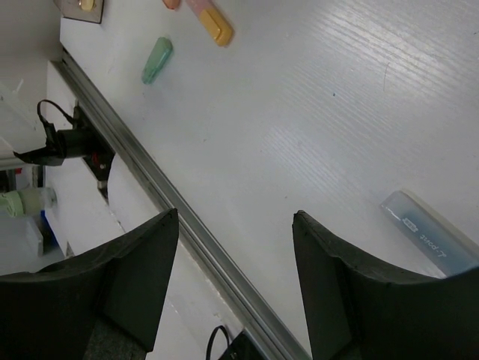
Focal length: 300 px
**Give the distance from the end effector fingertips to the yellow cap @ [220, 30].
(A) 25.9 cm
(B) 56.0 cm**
A

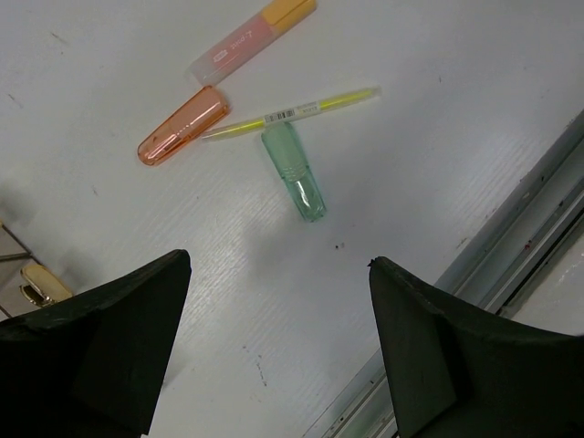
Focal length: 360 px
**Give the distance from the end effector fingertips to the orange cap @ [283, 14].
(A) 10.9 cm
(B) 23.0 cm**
B

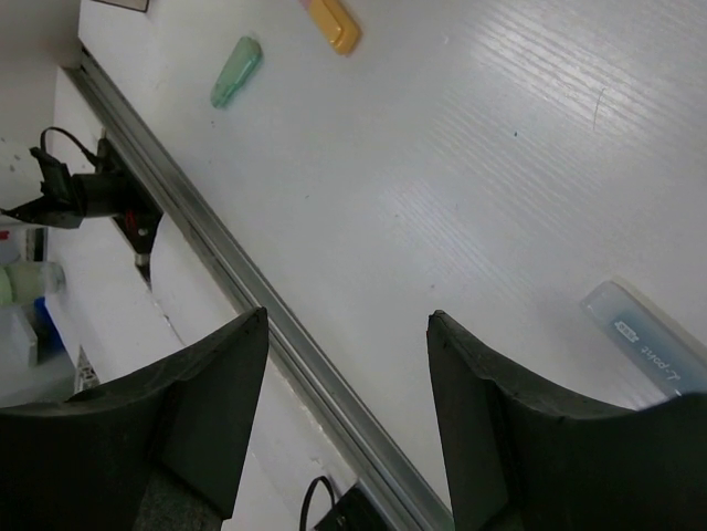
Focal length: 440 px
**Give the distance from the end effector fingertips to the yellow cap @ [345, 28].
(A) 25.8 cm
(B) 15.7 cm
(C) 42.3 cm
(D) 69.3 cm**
A

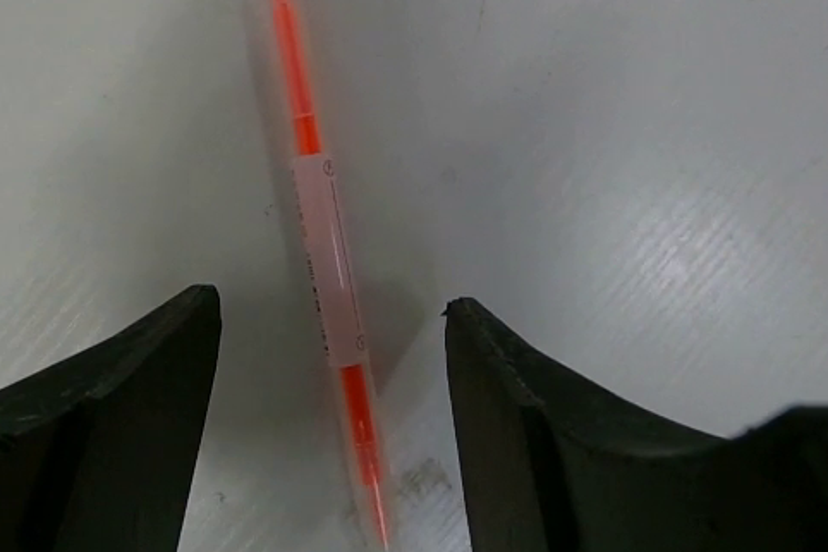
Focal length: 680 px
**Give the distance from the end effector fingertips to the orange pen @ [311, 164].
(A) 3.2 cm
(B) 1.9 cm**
A

